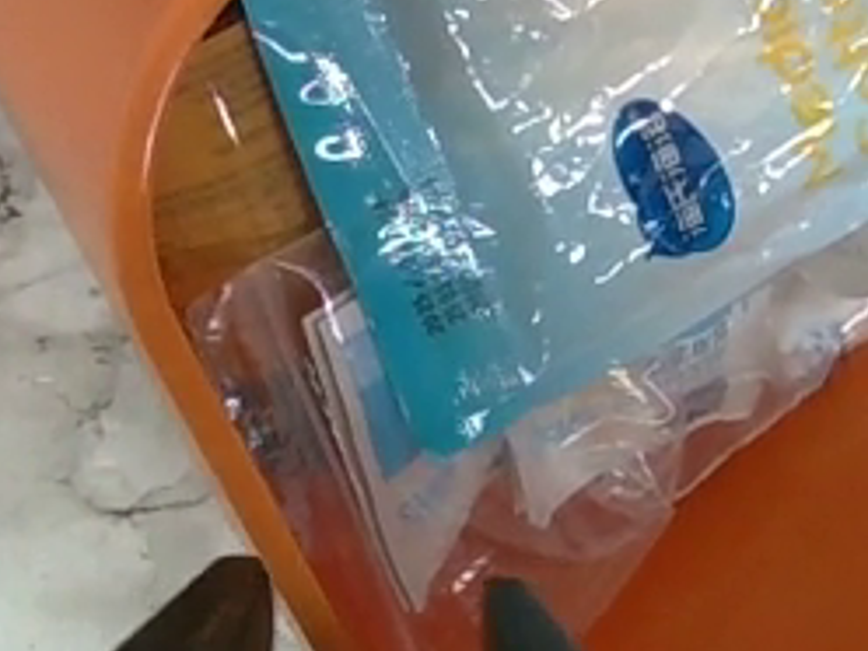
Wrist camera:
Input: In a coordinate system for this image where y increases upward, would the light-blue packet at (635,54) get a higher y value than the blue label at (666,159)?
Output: yes
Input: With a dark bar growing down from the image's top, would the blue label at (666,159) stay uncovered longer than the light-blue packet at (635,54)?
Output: yes
